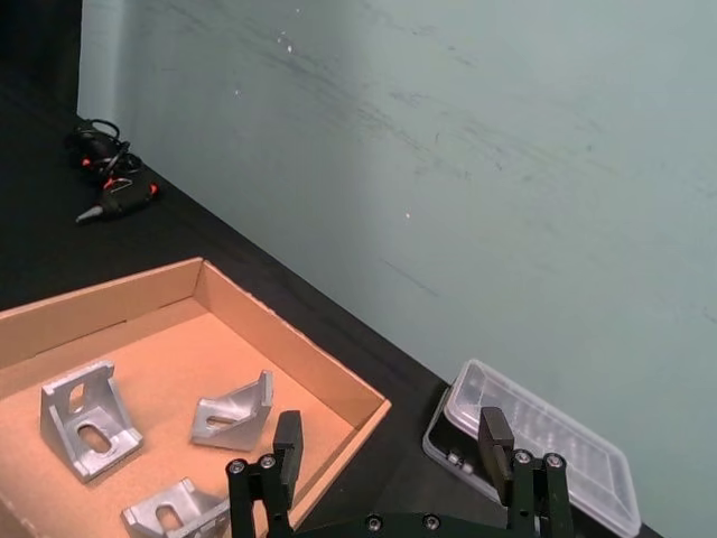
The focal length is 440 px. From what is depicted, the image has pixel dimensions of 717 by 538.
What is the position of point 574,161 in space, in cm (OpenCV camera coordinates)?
(28.5, -14.2, 57.7)

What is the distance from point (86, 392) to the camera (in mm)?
244

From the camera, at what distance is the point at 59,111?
0.589 m

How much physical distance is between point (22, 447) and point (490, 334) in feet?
1.961

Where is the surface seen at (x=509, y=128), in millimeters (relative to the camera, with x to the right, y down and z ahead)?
(209, -195, 606)

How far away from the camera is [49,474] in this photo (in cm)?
22.6

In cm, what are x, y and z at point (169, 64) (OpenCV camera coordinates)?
(-37.7, -41.3, 87.9)

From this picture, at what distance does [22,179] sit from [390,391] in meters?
0.410

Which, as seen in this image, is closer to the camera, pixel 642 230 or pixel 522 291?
pixel 642 230

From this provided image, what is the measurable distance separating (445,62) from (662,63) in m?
0.264

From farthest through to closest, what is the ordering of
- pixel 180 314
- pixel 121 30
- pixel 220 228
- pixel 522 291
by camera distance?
pixel 121 30
pixel 522 291
pixel 220 228
pixel 180 314

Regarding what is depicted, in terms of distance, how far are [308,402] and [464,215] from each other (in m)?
0.420

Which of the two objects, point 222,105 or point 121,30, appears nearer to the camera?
point 222,105

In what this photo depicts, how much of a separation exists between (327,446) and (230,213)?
0.671 metres

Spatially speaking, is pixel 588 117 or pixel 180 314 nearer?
pixel 180 314

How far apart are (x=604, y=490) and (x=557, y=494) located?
0.858 ft

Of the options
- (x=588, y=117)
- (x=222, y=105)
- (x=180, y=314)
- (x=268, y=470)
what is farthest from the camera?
(x=222, y=105)

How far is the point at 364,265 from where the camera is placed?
768 mm

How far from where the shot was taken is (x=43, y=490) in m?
0.219

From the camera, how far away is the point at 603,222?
1.894ft

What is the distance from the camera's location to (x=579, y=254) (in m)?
0.601

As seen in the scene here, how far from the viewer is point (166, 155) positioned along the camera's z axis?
94.5cm

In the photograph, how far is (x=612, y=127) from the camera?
0.548 meters
